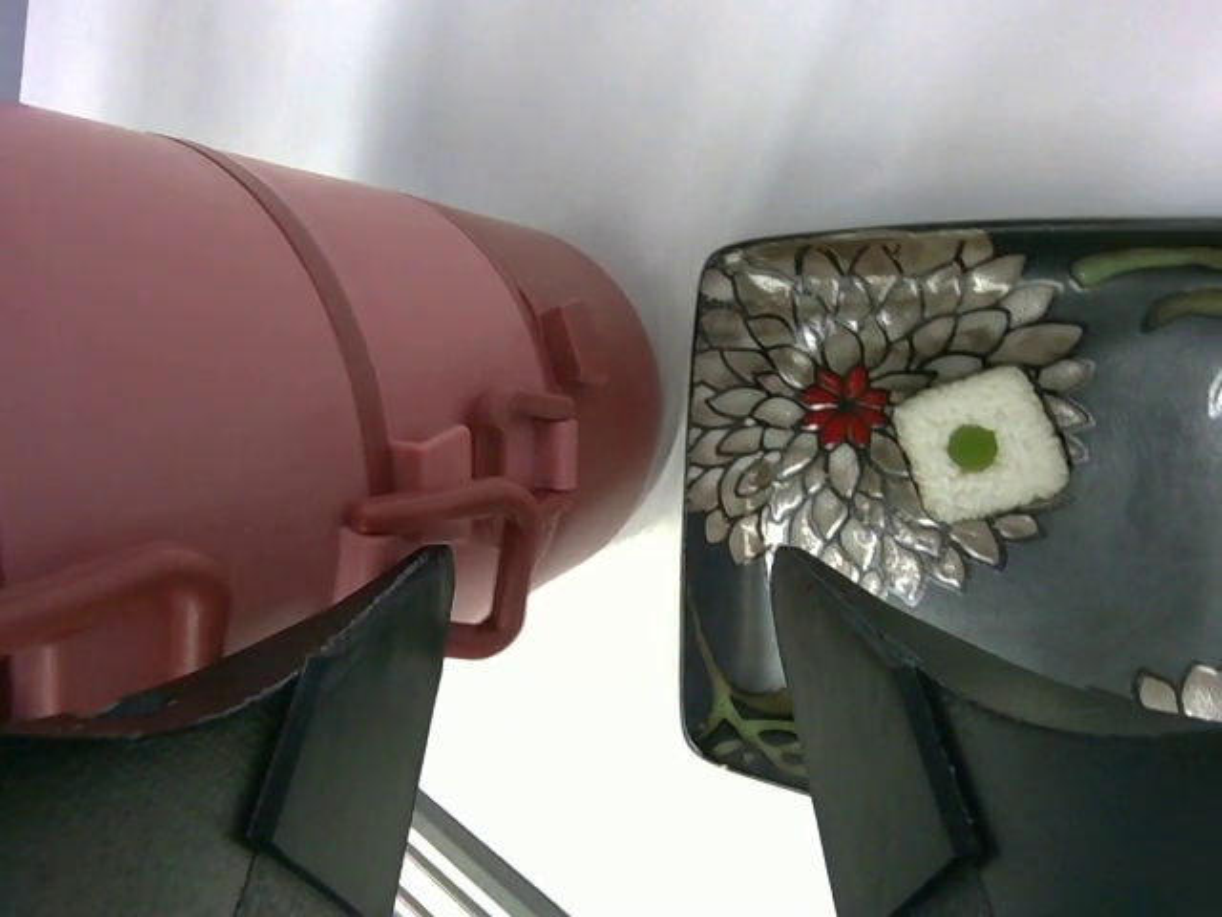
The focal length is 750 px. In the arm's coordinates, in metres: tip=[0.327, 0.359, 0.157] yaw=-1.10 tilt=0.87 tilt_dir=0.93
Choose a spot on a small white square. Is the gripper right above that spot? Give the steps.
Small white square: pixel (995, 400)
Going straight down, the gripper lands at: (786, 480)
Offset right in the image ≈ 0.067 m
Offset up in the image ≈ 0.030 m
Image right, in the arm's axes = (cos(yaw), sin(yaw)) = (cos(-1.10), sin(-1.10)) = (0.454, -0.891)
Image up, in the arm's axes = (-sin(yaw), cos(yaw)) = (0.891, 0.454)
Move = offset right * image right + offset up * image up = 0.067 * (0.454, -0.891) + 0.030 * (0.891, 0.454) = (0.057, -0.046) m
New position = tip + move = (0.327, 0.359) + (0.057, -0.046) = (0.384, 0.313) m
Length of the move = sqrt(0.057^2 + (-0.046)^2) = 0.073 m
Lined up (within 0.02 m)? 0.073 >= 0.02, so no
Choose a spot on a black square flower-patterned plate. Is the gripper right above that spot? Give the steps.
Black square flower-patterned plate: pixel (1089, 583)
Going straight down, the gripper lands at: (786, 480)
Offset right in the image ≈ 0.096 m
Offset up in the image ≈ -0.028 m
Image right, in the arm's axes = (cos(yaw), sin(yaw)) = (cos(-1.10), sin(-1.10)) = (0.454, -0.891)
Image up, in the arm's axes = (-sin(yaw), cos(yaw)) = (0.891, 0.454)
Move = offset right * image right + offset up * image up = 0.096 * (0.454, -0.891) + (-0.028) * (0.891, 0.454) = (0.019, -0.098) m
New position = tip + move = (0.327, 0.359) + (0.019, -0.098) = (0.346, 0.261) m
Length of the move = sqrt(0.019^2 + (-0.098)^2) = 0.100 m
Lined up (within 0.02 m)? 0.100 >= 0.02, so no
